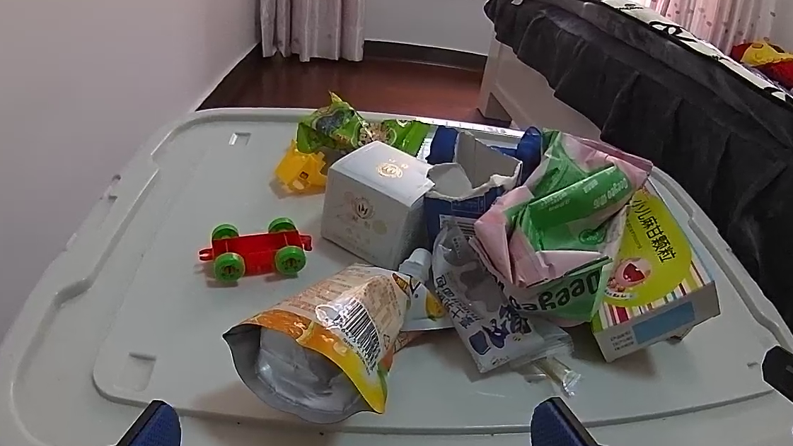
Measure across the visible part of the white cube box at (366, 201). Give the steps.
Real span ≈ 6.7 cm
Opposite edges: (325, 192), (422, 213)
Span in the image = √((422 - 325)² + (213 - 192)²) = 99 px
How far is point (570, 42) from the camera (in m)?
0.753
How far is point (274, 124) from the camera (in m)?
0.451
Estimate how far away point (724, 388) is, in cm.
22.9
